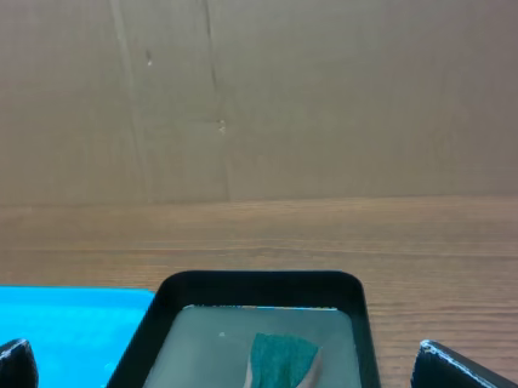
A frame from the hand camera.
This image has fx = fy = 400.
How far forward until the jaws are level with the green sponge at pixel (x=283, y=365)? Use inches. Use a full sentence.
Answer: In the pointing direction, the distance still to close between the jaws and the green sponge at pixel (x=283, y=365) is 5.8 inches.
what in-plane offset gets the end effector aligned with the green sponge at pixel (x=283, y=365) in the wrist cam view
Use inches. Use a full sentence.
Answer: For the TCP to aim directly at the green sponge at pixel (x=283, y=365), the required in-plane correction is 1.8 inches to the right and 5.9 inches down.
